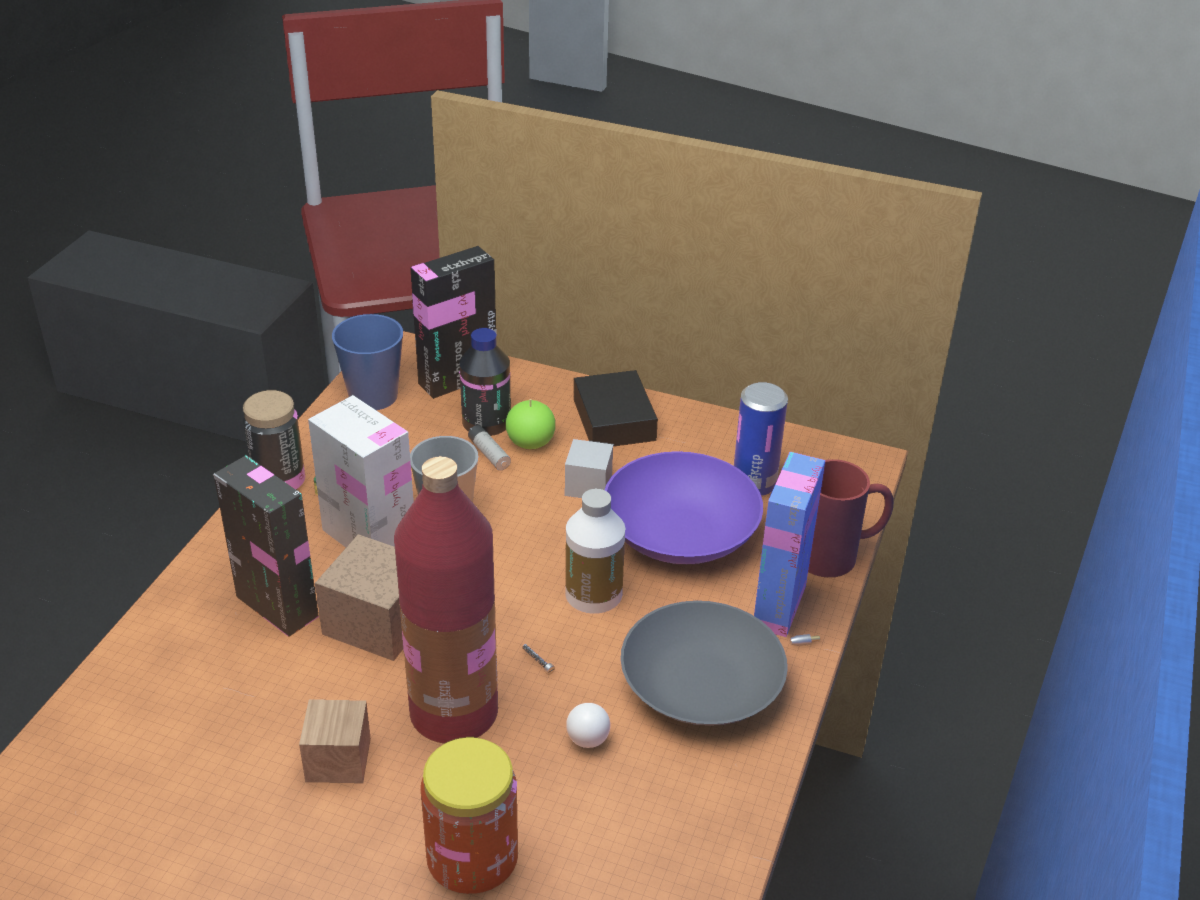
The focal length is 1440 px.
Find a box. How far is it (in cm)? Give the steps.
Pixel: (360, 472)
Edges: (354, 396), (372, 538)
Apparent span = sqrt((372 - 354)^2 + (538 - 396)^2) = 143 px
Real span ≈ 15.5 cm
Distance = focal length * real span / apparent span = 1440 * 15.5 / 143 = 156.1 cm
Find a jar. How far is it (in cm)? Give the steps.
Pixel: (470, 815)
Edges: (423, 817), (516, 814)
Apparent span = sqrt((516 - 423)^2 + (817 - 814)^2) = 93 px
Real span ≈ 7.8 cm
Distance = focal length * real span / apparent span = 1440 * 7.8 / 93 = 120.8 cm
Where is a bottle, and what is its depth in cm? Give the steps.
Pixel: (485, 384)
Edges: (483, 328), (487, 432)
Apparent span = sqrt((487 - 483)^2 + (432 - 328)^2) = 104 px
Real span ≈ 13.2 cm
Distance = focal length * real span / apparent span = 1440 * 13.2 / 104 = 182.8 cm
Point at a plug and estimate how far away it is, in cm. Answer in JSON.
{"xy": [803, 639], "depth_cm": 150.4}
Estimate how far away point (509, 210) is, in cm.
202.7
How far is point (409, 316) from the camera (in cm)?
344.7
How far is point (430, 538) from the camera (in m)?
1.248
